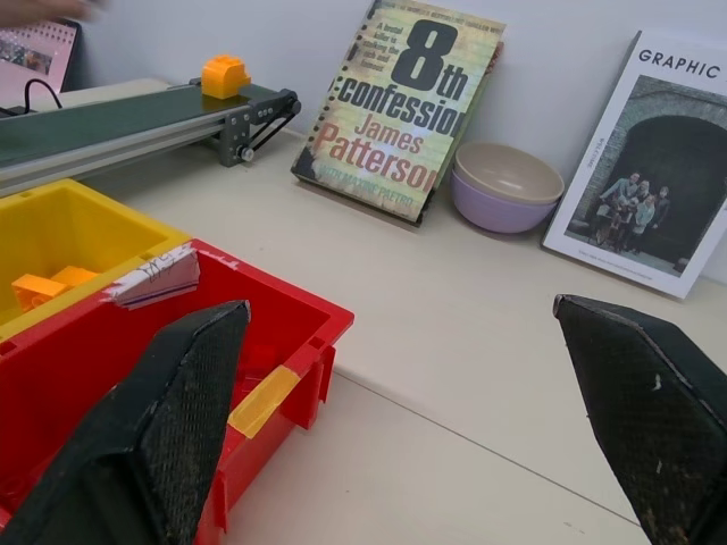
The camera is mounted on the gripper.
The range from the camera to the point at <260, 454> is two hundred forty millimetres.
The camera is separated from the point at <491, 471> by two hundred eighty-four millimetres.
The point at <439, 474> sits two hundred seventy-five millimetres from the camera.
